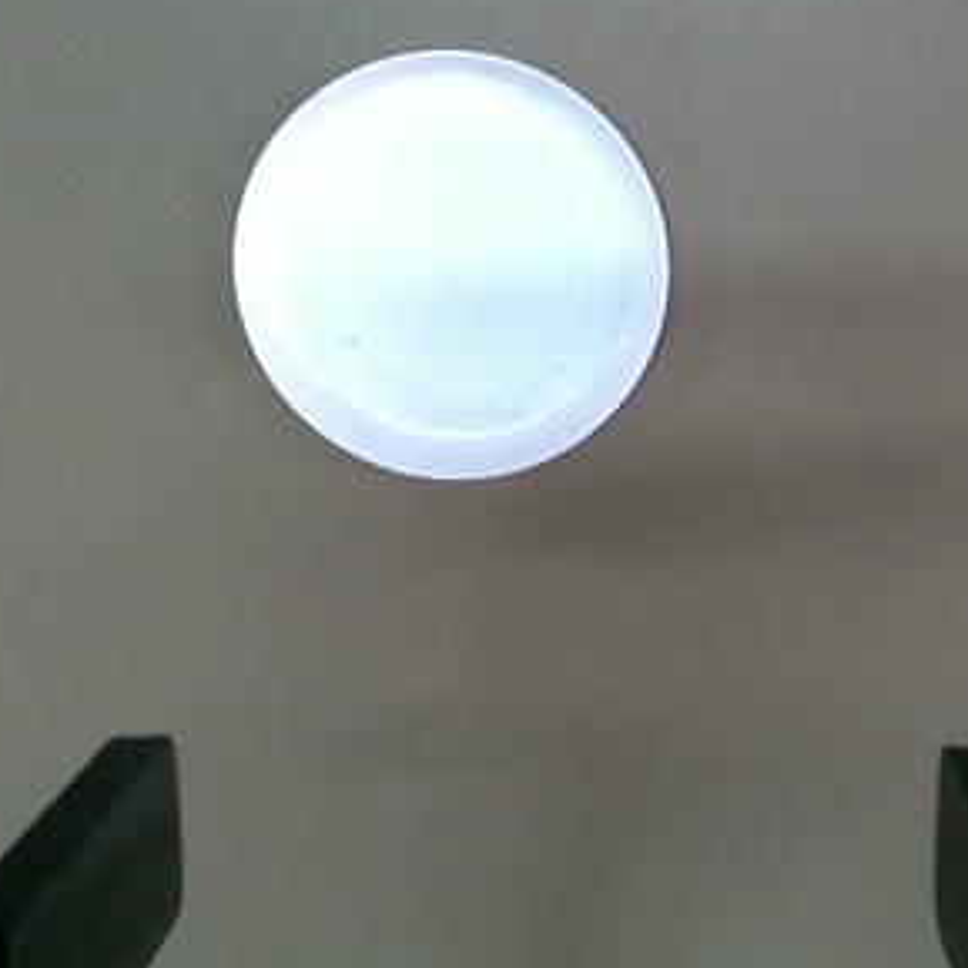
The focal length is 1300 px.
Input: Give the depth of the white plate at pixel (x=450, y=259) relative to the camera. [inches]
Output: Its depth is about 22.0 inches.
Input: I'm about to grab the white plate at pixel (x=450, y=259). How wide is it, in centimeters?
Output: Approximately 18.3 centimeters.
